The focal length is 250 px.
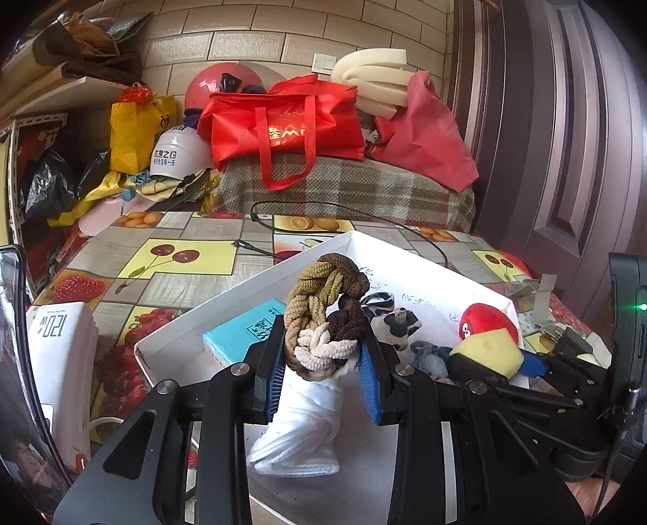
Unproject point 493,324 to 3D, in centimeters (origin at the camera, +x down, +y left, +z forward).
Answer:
(5.7, -16.3, 18.8)

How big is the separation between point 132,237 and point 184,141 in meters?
0.38

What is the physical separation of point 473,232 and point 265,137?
0.69 meters

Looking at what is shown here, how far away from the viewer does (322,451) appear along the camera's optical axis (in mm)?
100

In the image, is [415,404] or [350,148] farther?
[350,148]

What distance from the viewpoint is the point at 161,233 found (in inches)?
13.99

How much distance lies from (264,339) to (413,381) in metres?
0.12

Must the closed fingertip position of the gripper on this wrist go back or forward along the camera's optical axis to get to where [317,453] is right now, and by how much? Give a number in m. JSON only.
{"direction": "back", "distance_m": 0.031}

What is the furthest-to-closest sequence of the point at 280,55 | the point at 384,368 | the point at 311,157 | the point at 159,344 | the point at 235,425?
the point at 280,55 → the point at 311,157 → the point at 159,344 → the point at 384,368 → the point at 235,425

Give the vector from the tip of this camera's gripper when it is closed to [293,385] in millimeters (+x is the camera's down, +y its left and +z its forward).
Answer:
(35, 15, 1)

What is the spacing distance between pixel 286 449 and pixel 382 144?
754mm

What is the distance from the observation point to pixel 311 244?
15.82 inches

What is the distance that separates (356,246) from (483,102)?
0.77 metres

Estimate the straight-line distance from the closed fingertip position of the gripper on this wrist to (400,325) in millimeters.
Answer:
70

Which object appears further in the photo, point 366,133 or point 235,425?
point 366,133

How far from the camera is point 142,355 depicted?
121 millimetres

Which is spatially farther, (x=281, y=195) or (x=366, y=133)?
(x=366, y=133)

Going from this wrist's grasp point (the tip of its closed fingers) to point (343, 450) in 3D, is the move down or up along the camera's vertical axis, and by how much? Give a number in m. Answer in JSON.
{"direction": "down", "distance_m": 0.082}

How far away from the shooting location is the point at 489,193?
64.2 centimetres

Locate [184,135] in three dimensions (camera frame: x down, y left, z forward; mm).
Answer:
(-358, 378, 549)

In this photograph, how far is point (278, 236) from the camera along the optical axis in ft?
1.34

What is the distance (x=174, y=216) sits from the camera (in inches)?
16.30

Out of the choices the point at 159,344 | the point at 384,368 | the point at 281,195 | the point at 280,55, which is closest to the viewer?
the point at 384,368

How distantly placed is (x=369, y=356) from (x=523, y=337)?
32.0 centimetres

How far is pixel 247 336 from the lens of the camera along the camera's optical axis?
0.16 m

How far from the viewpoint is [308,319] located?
10.5 centimetres

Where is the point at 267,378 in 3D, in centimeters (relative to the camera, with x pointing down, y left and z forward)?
(3.7, 1.7, 7.4)
